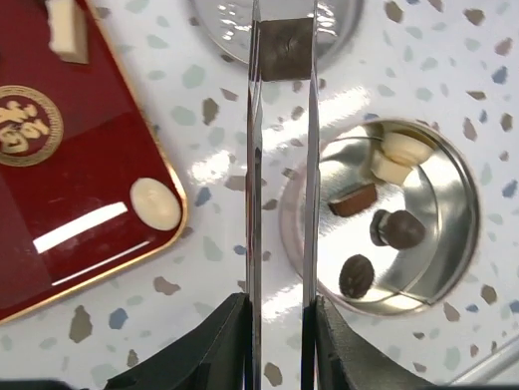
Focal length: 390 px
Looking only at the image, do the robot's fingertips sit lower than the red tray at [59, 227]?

Yes.

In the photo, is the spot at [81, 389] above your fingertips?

No.

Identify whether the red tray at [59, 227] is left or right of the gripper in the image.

In the photo, the red tray at [59, 227] is found to the left of the gripper.

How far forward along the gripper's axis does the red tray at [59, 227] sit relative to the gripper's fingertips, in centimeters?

Along the tool axis, the red tray at [59, 227] sits beyond the tool tip by 11 cm.

